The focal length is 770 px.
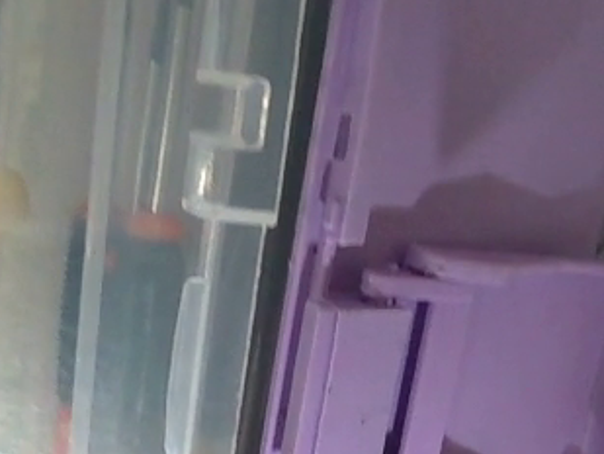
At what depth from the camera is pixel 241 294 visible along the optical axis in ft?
0.36

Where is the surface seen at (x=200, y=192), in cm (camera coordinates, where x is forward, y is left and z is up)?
(10.4, 1.4, 0.5)

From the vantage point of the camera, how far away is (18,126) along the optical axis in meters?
0.10

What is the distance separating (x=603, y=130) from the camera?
0.444 ft

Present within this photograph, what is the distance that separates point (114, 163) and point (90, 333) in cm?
2.5

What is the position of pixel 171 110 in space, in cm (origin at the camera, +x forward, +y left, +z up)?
(10.1, 1.7, 1.5)

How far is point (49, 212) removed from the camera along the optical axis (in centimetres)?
10.2

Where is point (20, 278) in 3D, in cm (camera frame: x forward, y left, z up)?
(10.3, 3.9, -0.7)

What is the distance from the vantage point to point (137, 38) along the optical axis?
9.7 cm

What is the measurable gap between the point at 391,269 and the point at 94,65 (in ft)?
0.17

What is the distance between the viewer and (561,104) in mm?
131

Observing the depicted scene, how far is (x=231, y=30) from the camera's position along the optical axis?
9.9cm

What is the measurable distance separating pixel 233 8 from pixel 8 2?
2.9cm

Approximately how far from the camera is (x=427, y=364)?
11.8 centimetres

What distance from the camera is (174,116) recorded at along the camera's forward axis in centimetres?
10.1
